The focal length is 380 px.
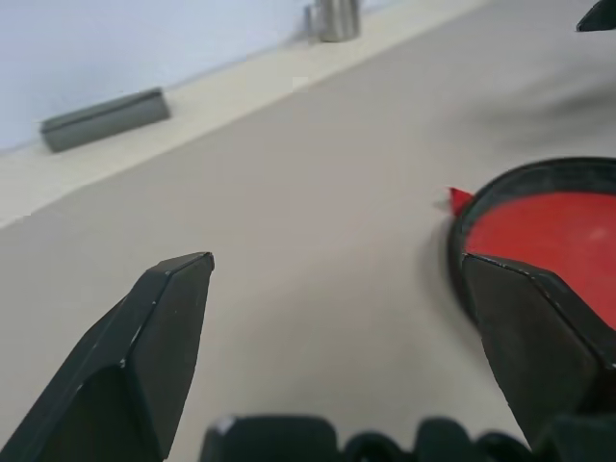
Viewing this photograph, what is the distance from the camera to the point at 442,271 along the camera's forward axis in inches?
9.29

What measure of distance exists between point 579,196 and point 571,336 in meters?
0.233

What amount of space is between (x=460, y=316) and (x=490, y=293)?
0.134 meters

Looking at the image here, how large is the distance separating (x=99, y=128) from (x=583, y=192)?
543 mm

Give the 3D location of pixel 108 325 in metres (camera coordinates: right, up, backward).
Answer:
(-0.033, -0.016, -0.064)

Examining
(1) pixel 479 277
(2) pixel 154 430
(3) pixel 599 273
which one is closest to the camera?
(2) pixel 154 430

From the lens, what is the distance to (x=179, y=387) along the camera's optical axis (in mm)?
75

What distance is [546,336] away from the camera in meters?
0.070

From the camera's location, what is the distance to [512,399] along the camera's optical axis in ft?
0.262

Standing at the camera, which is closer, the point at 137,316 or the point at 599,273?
the point at 137,316

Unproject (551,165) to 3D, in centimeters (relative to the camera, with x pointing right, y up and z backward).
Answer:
(16.7, 4.7, -25.6)

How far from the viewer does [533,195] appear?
255 millimetres

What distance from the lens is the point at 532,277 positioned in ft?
0.250

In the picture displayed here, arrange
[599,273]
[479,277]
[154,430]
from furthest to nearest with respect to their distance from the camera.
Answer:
[599,273], [479,277], [154,430]

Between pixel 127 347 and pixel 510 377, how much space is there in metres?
0.076

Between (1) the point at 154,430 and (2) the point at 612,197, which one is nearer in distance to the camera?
(1) the point at 154,430

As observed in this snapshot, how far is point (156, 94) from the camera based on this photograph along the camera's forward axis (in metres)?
0.520

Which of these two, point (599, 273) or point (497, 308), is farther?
point (599, 273)

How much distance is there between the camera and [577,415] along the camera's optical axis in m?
0.063

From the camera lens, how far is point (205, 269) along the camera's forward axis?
0.098 metres

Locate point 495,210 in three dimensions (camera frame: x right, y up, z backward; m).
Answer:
(0.125, 0.015, -0.251)

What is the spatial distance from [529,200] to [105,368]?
0.269 metres
